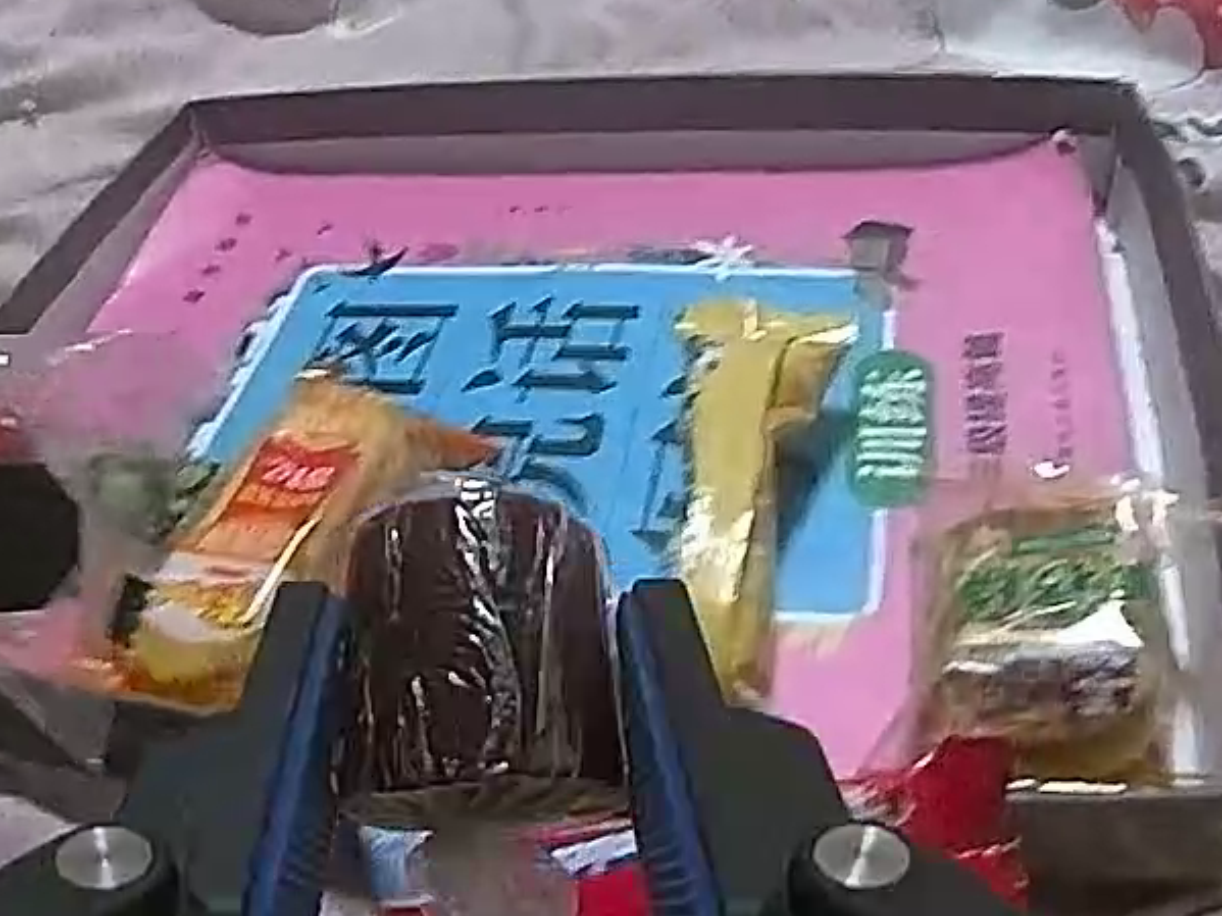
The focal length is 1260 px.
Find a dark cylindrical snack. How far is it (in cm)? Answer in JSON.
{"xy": [474, 584], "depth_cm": 10.8}
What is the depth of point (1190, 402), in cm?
24.1
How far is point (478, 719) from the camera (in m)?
0.101
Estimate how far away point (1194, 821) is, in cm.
15.7
